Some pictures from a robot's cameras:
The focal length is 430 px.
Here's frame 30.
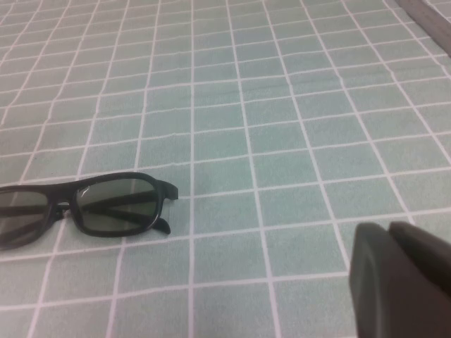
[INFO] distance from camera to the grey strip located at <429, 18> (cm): 49
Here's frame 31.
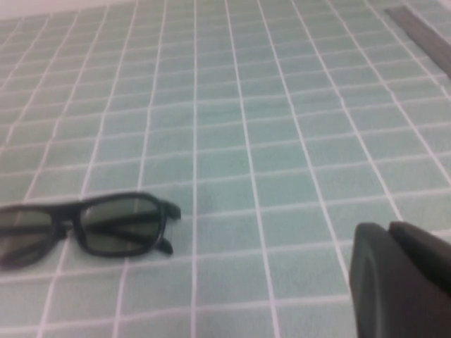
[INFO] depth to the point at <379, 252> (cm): 10
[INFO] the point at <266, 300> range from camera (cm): 26
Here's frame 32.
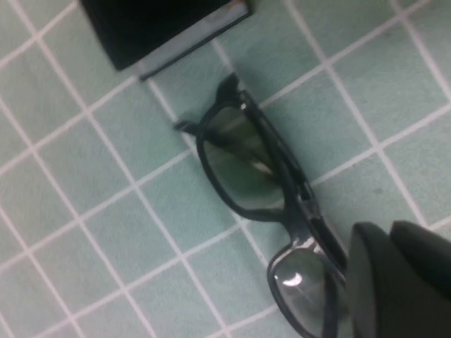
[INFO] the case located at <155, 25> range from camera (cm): 18
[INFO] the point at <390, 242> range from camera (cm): 10
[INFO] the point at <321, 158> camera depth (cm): 22
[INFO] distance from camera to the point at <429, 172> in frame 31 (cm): 34
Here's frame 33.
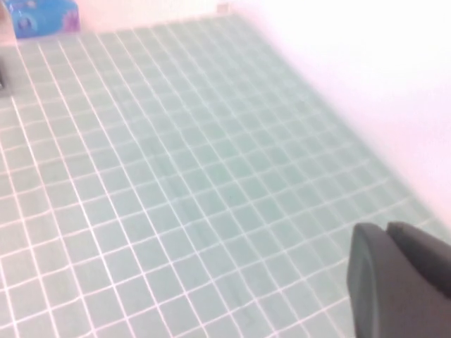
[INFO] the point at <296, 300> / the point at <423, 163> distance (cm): 35
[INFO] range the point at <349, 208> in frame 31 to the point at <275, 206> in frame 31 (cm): 5
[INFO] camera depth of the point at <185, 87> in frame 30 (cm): 45
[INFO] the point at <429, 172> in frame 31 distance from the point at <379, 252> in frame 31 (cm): 27
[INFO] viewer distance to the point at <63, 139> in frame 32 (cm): 23
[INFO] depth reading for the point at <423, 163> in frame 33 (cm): 76
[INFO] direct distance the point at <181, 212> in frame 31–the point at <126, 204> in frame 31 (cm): 5
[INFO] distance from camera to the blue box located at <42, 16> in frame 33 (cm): 94
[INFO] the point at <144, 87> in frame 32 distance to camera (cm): 23
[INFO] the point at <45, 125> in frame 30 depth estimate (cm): 43
